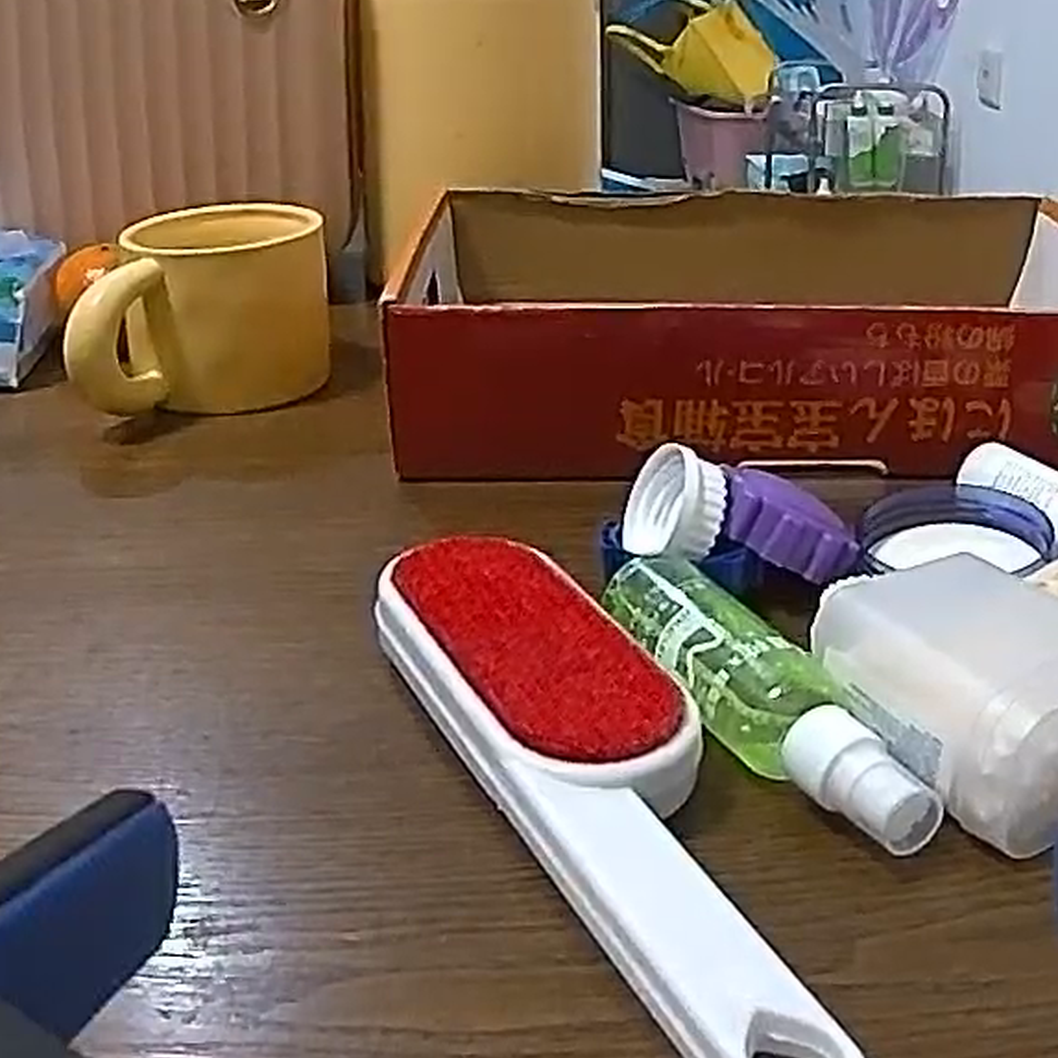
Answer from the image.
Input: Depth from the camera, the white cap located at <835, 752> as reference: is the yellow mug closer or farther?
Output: farther
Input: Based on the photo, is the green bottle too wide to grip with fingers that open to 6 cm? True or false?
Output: false
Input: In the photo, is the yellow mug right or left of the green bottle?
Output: left
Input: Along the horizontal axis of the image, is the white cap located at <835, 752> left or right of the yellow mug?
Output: right
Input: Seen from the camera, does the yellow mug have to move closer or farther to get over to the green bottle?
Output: closer
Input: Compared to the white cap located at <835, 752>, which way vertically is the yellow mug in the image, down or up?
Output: up
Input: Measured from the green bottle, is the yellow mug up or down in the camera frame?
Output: up
